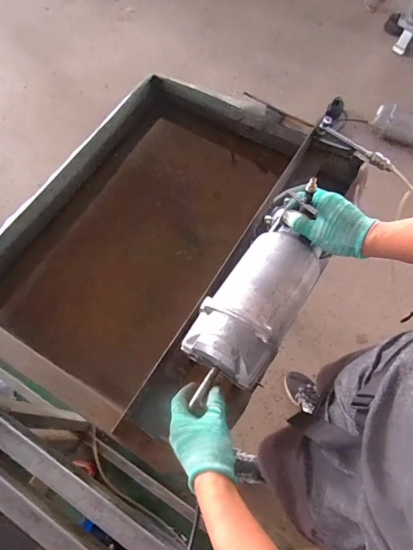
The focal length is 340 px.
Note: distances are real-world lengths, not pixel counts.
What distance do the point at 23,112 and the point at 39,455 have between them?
2083 mm

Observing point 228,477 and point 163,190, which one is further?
point 163,190

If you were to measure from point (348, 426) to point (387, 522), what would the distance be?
0.11 meters

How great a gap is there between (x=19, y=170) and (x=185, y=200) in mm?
1559

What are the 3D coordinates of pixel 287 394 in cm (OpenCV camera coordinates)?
(31.9, 47.6, 131.2)

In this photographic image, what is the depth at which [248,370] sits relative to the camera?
464mm

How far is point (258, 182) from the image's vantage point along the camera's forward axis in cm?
96.0

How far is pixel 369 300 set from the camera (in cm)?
149.1

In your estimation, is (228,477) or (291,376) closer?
(228,477)

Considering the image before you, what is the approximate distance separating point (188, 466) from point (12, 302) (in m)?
0.59

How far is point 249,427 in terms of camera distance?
1259 millimetres

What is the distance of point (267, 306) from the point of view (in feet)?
1.61

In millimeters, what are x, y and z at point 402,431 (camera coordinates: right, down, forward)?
(173, 139, 294)

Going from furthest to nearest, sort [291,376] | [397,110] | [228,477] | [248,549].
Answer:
[397,110], [291,376], [228,477], [248,549]

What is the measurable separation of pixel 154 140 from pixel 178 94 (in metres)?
0.12

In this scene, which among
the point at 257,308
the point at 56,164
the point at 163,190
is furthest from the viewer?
the point at 56,164

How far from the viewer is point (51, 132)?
84.03 inches

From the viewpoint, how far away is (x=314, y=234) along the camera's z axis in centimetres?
52.9

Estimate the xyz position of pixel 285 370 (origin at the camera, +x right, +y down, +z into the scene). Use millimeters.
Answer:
(322, 397, 1375)

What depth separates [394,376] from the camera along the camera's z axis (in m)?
0.34

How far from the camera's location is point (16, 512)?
0.47 meters

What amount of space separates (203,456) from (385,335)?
125.7 centimetres
